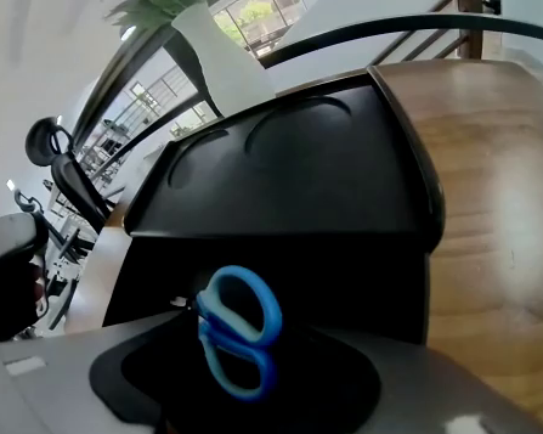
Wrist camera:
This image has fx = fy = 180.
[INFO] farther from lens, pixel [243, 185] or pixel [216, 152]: pixel [216, 152]
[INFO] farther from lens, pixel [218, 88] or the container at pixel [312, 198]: pixel [218, 88]
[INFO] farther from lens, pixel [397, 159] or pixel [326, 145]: pixel [326, 145]
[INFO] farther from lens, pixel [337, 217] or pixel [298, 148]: pixel [298, 148]
